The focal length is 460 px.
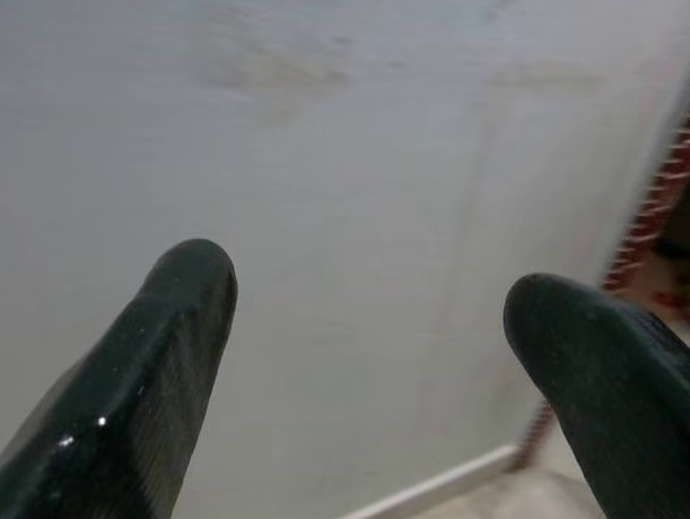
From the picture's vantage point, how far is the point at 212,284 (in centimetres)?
8.6

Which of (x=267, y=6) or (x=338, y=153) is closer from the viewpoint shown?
(x=267, y=6)

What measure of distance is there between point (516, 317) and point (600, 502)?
0.04 metres

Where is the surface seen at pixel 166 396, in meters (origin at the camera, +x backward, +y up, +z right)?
(-0.065, -0.019, -0.025)

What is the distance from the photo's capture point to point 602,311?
0.08 metres

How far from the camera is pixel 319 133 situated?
39.3 centimetres

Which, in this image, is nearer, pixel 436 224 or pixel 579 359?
pixel 579 359

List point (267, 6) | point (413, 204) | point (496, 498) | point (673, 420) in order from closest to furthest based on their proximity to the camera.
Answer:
point (673, 420)
point (267, 6)
point (413, 204)
point (496, 498)

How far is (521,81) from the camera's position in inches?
18.45

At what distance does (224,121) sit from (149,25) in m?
0.08

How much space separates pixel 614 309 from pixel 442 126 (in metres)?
0.40

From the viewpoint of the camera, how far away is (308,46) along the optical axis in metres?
0.35

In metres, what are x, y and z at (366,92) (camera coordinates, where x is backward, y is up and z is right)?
(-0.394, 0.143, 0.018)

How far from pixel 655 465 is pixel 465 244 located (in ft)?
1.66

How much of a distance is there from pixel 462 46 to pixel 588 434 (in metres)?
0.41

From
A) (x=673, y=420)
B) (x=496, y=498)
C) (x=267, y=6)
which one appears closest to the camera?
(x=673, y=420)

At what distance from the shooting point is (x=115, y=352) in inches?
2.49

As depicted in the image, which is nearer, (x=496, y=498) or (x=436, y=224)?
(x=436, y=224)

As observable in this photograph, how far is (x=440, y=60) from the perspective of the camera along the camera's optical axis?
1.353 ft

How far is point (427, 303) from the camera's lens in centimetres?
57.8

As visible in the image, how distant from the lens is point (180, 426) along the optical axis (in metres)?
0.07

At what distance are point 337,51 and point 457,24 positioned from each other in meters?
0.12

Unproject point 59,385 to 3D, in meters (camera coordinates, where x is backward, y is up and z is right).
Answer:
(-0.062, -0.017, -0.038)
